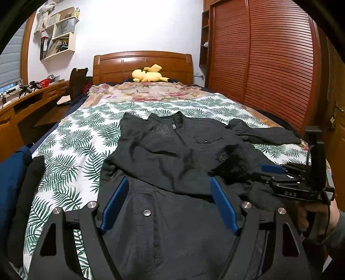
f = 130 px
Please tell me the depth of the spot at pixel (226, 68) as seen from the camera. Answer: around 1136 mm
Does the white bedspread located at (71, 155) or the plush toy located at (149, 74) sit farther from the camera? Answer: the plush toy
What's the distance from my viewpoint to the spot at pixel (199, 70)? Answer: around 1749 mm
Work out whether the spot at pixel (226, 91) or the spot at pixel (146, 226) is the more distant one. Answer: the spot at pixel (226, 91)
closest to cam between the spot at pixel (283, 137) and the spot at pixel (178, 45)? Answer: the spot at pixel (283, 137)
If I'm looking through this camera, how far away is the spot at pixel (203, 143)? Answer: around 436 mm
